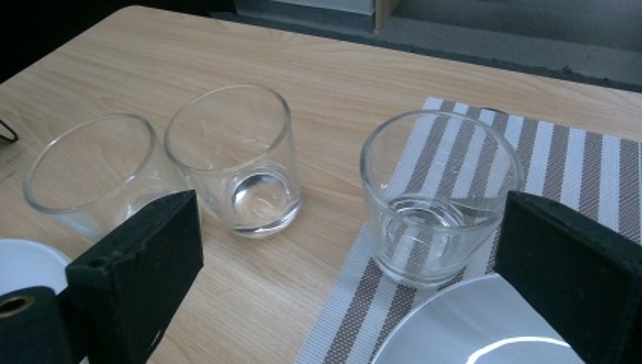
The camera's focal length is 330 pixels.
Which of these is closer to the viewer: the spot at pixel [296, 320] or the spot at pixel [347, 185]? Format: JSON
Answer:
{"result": "spot at pixel [296, 320]"}
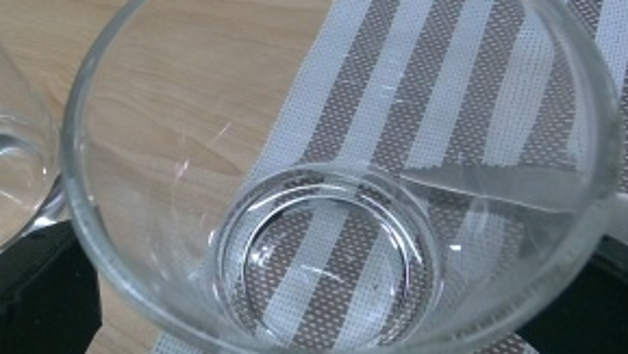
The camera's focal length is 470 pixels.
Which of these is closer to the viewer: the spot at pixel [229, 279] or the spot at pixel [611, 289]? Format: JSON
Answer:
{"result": "spot at pixel [611, 289]"}
